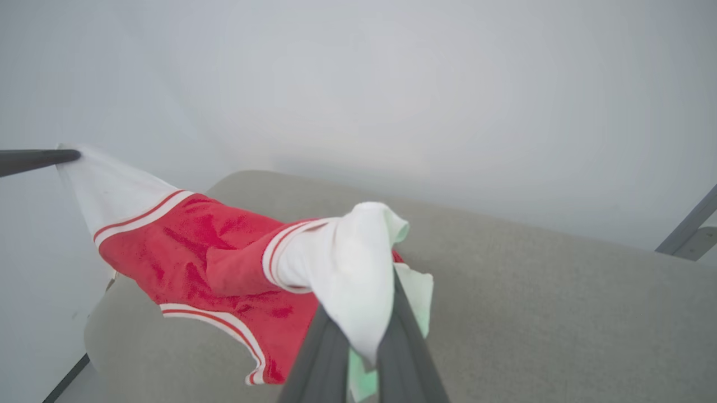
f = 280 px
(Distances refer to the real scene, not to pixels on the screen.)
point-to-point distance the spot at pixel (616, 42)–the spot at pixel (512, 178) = 27.1 cm
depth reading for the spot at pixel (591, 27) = 34.9 cm
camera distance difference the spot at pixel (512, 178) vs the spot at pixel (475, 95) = 8.1 cm
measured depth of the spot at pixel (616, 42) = 34.7 cm
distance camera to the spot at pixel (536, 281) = 36.8 cm
